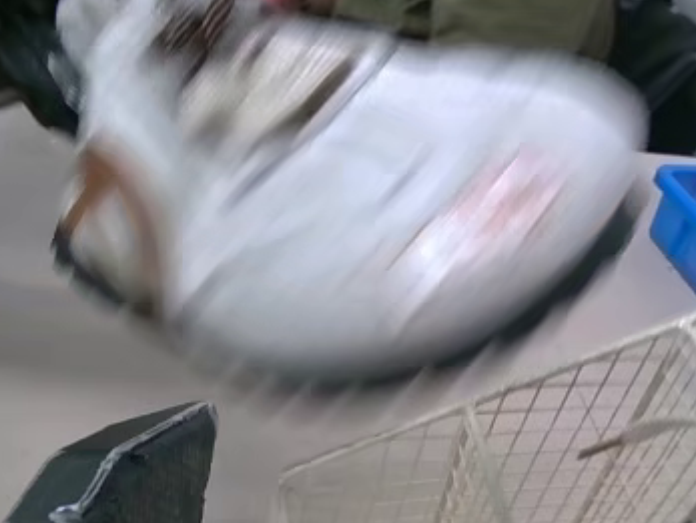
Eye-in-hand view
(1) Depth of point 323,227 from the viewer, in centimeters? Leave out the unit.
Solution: 14.4
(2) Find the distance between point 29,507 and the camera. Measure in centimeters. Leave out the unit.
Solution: 7.1
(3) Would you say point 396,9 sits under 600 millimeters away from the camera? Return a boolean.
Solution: false
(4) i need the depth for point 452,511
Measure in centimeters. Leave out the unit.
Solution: 32.4
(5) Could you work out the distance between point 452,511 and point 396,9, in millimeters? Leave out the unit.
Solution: 818
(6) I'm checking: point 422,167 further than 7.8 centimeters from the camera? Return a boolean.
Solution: true
